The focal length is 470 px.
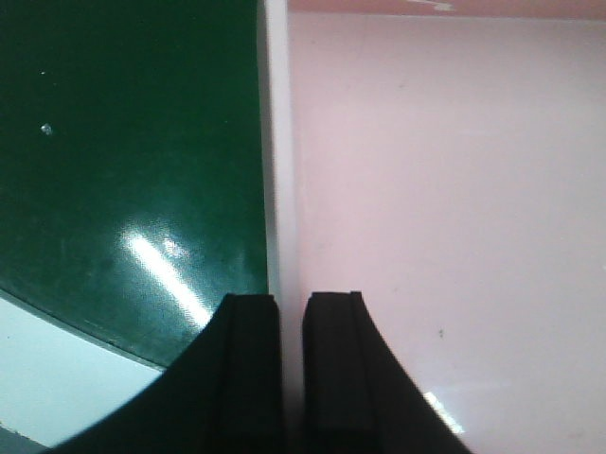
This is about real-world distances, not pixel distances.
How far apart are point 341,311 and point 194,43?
344 mm

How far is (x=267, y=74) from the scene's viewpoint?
14.2 cm

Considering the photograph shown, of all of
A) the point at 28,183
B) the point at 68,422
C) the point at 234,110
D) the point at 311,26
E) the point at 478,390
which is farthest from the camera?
the point at 234,110

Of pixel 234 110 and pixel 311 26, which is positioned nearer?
pixel 311 26

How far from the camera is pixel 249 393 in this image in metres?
0.08

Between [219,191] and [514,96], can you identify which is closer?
[514,96]

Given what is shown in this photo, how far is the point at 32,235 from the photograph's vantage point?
0.32m

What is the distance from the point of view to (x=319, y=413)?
0.232 feet

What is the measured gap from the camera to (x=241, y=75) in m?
0.39

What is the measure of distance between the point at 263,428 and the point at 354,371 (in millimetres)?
19

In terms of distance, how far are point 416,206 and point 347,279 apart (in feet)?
0.15

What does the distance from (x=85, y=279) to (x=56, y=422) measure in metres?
0.09

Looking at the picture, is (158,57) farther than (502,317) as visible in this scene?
Yes

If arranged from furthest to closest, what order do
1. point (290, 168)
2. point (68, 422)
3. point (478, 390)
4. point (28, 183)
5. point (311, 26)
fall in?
point (28, 183) → point (68, 422) → point (311, 26) → point (478, 390) → point (290, 168)

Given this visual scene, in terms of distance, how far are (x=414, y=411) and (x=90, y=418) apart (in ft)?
0.89

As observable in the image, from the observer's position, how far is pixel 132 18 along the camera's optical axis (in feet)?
1.28

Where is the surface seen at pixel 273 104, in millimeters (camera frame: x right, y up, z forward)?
(-5, 29, 131)

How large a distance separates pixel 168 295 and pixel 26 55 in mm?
221

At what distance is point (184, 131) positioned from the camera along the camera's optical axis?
1.193 feet

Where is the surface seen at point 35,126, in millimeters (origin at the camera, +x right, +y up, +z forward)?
(-190, 59, 349)

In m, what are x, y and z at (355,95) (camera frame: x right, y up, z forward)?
(0.029, 0.051, 0.213)

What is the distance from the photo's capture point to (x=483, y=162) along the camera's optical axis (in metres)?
0.21

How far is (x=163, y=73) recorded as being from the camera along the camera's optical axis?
1.239 feet
